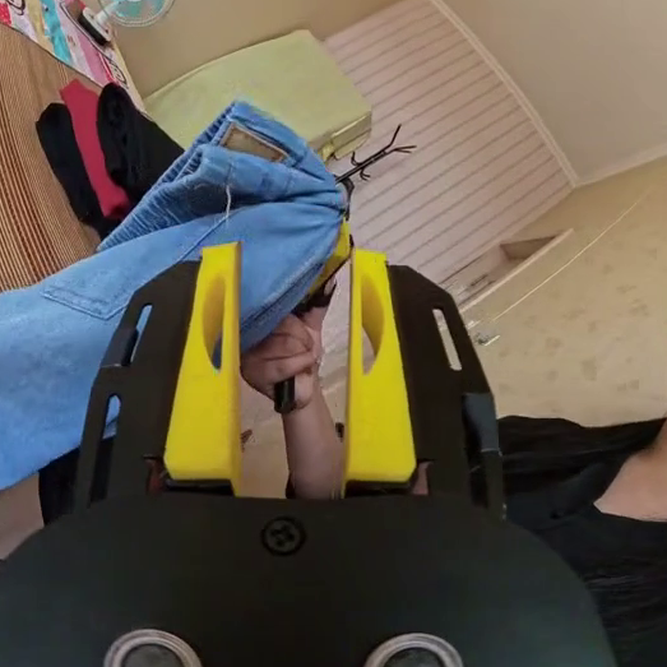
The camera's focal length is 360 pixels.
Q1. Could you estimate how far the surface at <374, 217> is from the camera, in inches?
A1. 109.5

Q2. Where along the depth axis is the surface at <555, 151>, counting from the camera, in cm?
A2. 269.2

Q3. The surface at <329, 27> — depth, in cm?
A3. 230.4

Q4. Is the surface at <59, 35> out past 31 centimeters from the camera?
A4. Yep

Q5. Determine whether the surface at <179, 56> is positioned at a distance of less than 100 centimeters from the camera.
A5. Nope

